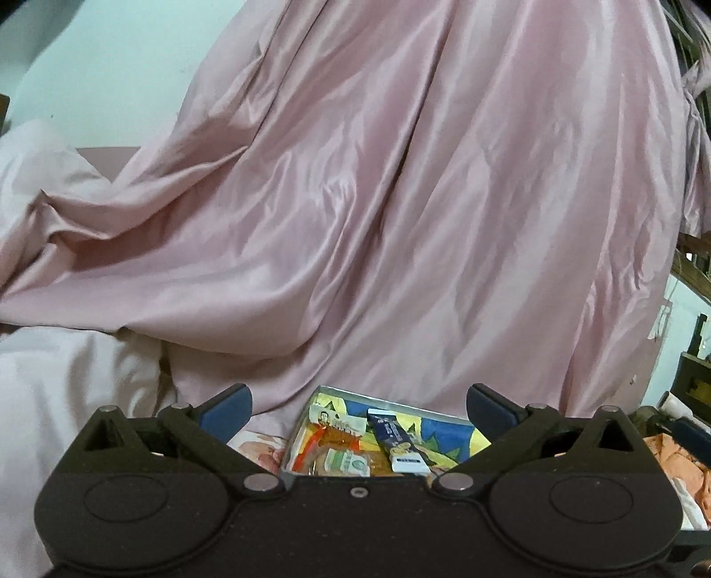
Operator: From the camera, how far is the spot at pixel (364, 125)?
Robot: approximately 45cm
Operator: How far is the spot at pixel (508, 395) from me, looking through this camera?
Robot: approximately 60cm
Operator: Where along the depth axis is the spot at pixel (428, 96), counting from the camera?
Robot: approximately 40cm
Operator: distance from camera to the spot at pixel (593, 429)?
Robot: approximately 7cm
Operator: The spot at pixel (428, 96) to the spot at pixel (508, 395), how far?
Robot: approximately 55cm
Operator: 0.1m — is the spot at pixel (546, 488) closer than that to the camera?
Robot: yes
